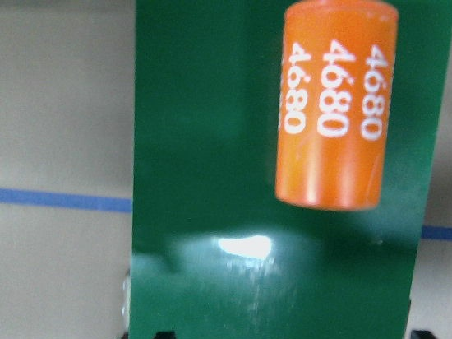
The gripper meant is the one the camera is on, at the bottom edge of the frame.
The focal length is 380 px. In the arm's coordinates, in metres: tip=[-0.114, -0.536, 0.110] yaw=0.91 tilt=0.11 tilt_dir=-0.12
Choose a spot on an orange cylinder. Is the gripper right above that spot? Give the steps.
Orange cylinder: pixel (339, 41)
Spot straight below the gripper: (283, 291)
Offset right in the picture ≈ 0.015 m
Offset up in the picture ≈ 0.117 m
Picture right, in the arm's axes = (cos(yaw), sin(yaw)) = (cos(0.91), sin(0.91)) = (0.614, 0.790)
Picture up, in the arm's axes = (-sin(yaw), cos(yaw)) = (-0.790, 0.614)
Move = offset right * picture right + offset up * picture up = 0.015 * (0.614, 0.790) + 0.117 * (-0.790, 0.614) = (-0.083, 0.084) m
Target = tip + move = (-0.114, -0.536) + (-0.083, 0.084) = (-0.197, -0.452) m
Distance to move = sqrt((-0.083)^2 + 0.084^2) = 0.118 m
Lined up (within 0.02 m)? 0.118 >= 0.02, so no
